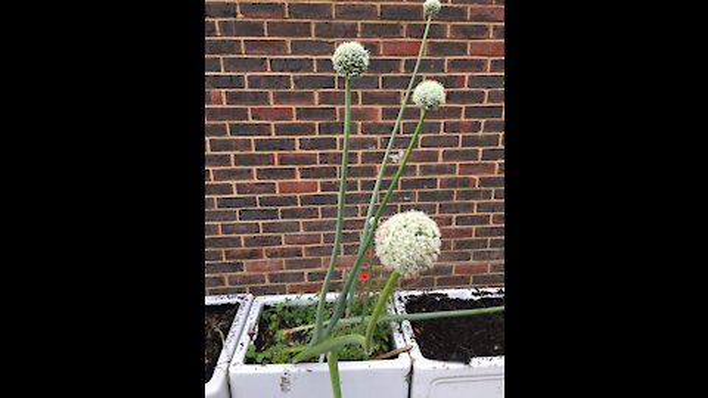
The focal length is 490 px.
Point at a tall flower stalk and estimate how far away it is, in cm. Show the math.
Location: (375, 193)
Endpoints: (328, 335), (437, 2)
Apparent size = sqrt((437 - 328)**2 + (335 - 2)**2) = 350 px
Real size ~ 119.9 cm
Distance from the camera = focal length * real size / apparent size = 490 * 119.9 / 350 = 167.9 cm
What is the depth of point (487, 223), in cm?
268.5
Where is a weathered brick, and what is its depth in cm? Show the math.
Location: (289, 28)
Endpoints: (267, 28), (311, 30)
Apparent size = sqrt((311 - 267)**2 + (30 - 28)**2) = 44 px
Real size ~ 20.5 cm
Distance from the camera = focal length * real size / apparent size = 490 * 20.5 / 44 = 228.3 cm
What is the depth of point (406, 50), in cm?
234.1
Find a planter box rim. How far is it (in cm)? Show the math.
Location: (307, 366)
Endpoints: (241, 336), (404, 345)
Apparent size = sqrt((404 - 241)**2 + (345 - 336)**2) = 163 px
Real size ~ 67.1 cm
Distance from the camera = focal length * real size / apparent size = 490 * 67.1 / 163 = 201.7 cm
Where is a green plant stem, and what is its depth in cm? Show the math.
Location: (391, 145)
Endpoints: (347, 301), (429, 15)
Apparent size = sqrt((429 - 347)**2 + (301 - 15)**2) = 298 px
Real size ~ 106.9 cm
Distance from the camera = focal length * real size / apparent size = 490 * 106.9 / 298 = 175.8 cm
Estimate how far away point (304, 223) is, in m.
2.613
